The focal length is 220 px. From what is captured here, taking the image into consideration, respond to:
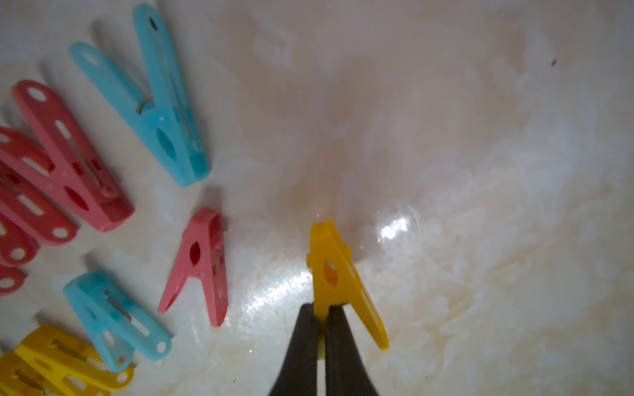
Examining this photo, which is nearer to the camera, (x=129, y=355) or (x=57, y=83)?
(x=57, y=83)

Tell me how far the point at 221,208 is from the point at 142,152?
0.039 meters

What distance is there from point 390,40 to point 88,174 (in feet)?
0.416

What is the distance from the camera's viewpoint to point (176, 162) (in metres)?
0.084

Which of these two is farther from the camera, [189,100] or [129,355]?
[129,355]

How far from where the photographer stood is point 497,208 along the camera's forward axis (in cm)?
9.8

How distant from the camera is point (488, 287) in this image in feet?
0.363

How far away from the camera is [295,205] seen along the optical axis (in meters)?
0.100

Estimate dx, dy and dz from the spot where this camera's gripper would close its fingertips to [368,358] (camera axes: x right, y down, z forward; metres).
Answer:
(0.028, 0.037, 0.032)

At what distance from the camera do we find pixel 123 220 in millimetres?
97

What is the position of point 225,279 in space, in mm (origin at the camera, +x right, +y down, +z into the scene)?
(-46, 39, 110)

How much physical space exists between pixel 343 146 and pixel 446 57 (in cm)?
4.7

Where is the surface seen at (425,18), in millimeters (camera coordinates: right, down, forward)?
(38, -58, 78)

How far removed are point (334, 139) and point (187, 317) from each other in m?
0.119

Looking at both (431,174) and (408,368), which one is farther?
(408,368)

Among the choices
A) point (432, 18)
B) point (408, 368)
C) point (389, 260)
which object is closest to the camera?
point (432, 18)

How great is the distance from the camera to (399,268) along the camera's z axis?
10.8cm

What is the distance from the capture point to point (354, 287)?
8.2 cm

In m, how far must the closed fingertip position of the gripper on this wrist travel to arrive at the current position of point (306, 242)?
0.032

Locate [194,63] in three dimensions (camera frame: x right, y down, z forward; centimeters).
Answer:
(-4.7, -4.7, 8.4)

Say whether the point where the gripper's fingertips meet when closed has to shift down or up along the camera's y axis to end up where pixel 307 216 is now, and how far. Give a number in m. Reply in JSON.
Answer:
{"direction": "up", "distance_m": 0.041}

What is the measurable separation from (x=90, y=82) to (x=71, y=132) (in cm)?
2.0

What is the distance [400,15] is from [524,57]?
1.87 inches

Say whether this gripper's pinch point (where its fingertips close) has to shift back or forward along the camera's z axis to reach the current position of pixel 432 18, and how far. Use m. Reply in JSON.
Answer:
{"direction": "back", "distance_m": 0.018}

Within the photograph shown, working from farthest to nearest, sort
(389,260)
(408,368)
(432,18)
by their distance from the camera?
1. (408,368)
2. (389,260)
3. (432,18)

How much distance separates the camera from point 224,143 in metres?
0.093

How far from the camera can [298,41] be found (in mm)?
81
